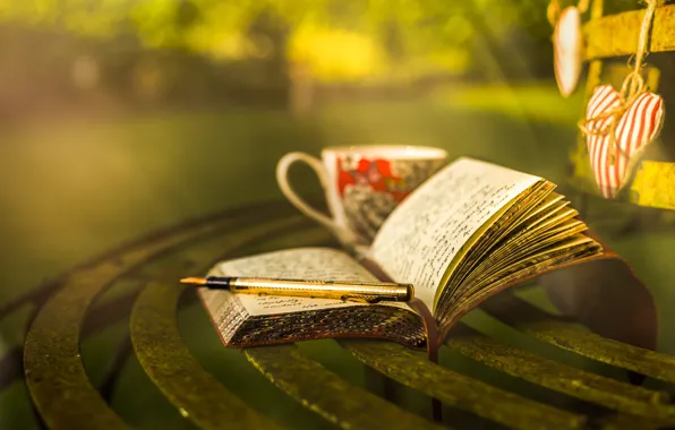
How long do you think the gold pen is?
131 mm
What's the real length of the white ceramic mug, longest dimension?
114 mm
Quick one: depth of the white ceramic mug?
689 mm
